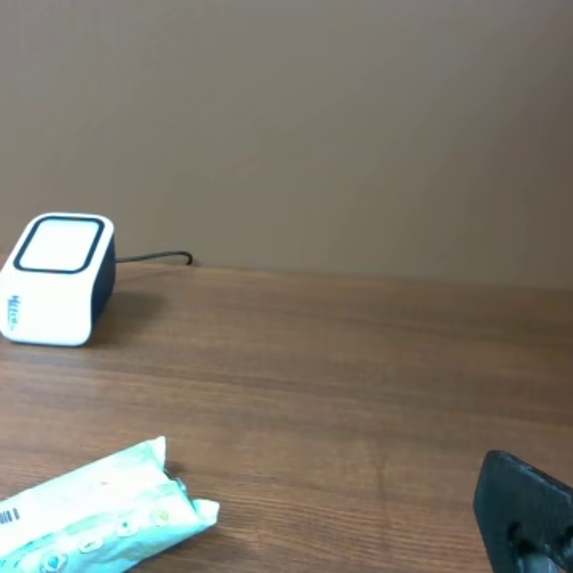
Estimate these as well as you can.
- If the camera were focused on the white barcode scanner, would switching to the wipes packet seen at 113,511 mean focusing farther away?
- No
- From the middle of the image, which direction, right or left, should a sideways sweep go so that it meets the white barcode scanner on its way to the border?
- Left
- If the gripper moved right, as seen from its wrist camera, would that carry it toward the white barcode scanner?
- No
- Suppose a leash fixed at the camera lets a toy go as far as the white barcode scanner at most. Could the toy get to the wipes packet seen at 113,511?
- Yes
- If a printer prints this photo starting from its top edge, which of the wipes packet seen at 113,511 or the white barcode scanner gets printed first?
- The white barcode scanner
